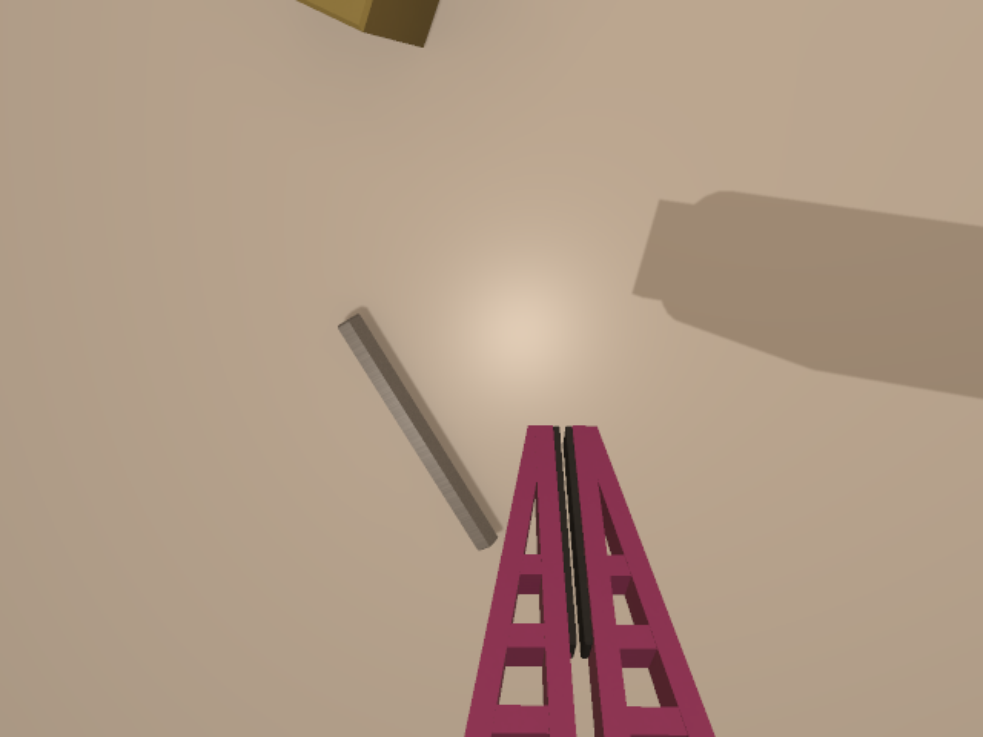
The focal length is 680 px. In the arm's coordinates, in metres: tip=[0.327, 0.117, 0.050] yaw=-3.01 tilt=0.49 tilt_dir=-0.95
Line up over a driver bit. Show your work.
Driver bit: at (417, 430)
Spot straight below the gripper: (602, 318)
Offset right in the picture ≈ -0.051 m
Offset up in the picture ≈ -0.037 m
Picture right, in the arm's axes = (cos(yaw), sin(yaw)) = (cos(-3.01), sin(-3.01)) = (-0.991, -0.131)
Picture up, in the arm's axes = (-sin(yaw), cos(yaw)) = (0.131, -0.991)
Move = offset right · picture right + offset up · picture up = -0.051 · (-0.991, -0.131) + (-0.037) · (0.131, -0.991) = (0.046, 0.043) m
New position = tip + move = (0.327, 0.117) + (0.046, 0.043) = (0.373, 0.160) m
Distance to move = √(0.046² + 0.043²) = 0.063 m
Lined up to begin with (within 0.02 m)? 0.063 ≥ 0.02, so no
